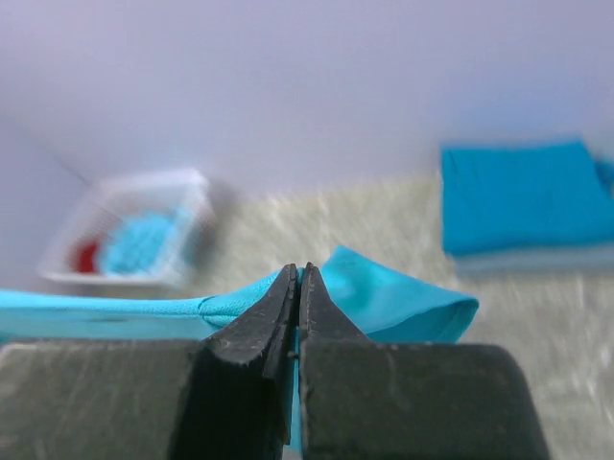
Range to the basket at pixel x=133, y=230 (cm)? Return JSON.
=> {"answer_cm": 81.0}
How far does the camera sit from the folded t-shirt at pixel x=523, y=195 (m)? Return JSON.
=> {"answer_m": 0.517}
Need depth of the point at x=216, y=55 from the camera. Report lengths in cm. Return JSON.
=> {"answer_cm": 56.6}
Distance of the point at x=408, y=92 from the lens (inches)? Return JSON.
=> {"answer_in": 22.9}
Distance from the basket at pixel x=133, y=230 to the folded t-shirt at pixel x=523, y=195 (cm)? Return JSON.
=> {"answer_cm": 74.0}
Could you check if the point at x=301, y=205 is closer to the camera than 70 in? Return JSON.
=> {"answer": true}
